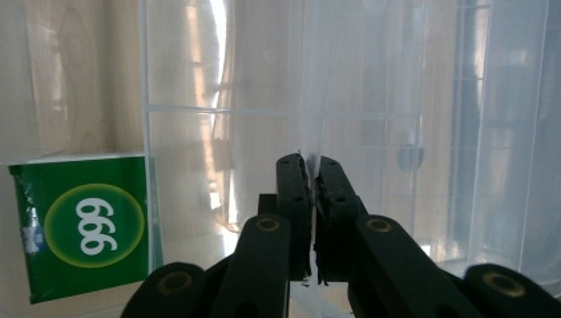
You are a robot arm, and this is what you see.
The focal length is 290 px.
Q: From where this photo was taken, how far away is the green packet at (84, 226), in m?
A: about 0.179 m
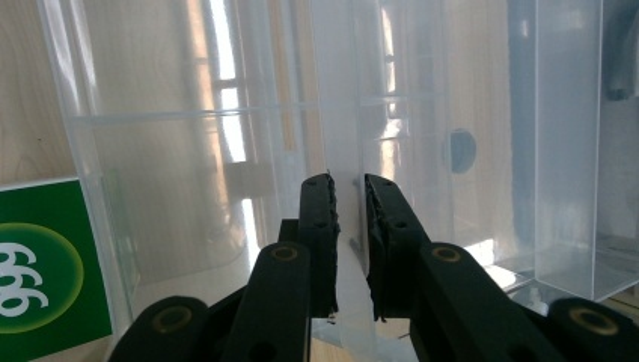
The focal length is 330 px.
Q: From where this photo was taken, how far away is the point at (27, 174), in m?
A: about 0.215 m
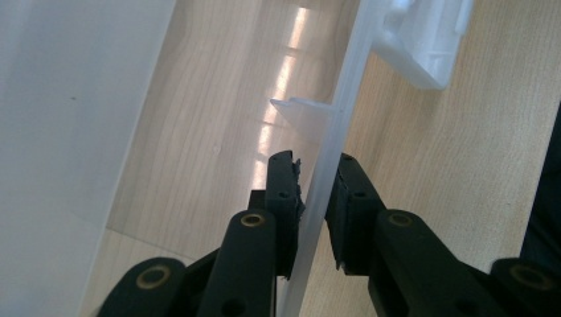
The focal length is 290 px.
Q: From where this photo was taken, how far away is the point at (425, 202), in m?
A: about 0.160 m
